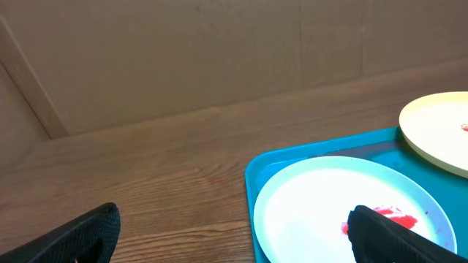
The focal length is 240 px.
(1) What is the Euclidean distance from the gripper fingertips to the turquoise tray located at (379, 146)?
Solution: 339 millimetres away.
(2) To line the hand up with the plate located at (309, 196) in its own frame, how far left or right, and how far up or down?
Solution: It's 94 millimetres right and 131 millimetres down.
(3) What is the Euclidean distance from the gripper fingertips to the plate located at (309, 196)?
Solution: 228 millimetres away.
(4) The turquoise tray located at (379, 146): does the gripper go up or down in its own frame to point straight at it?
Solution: It's down in the gripper's frame.
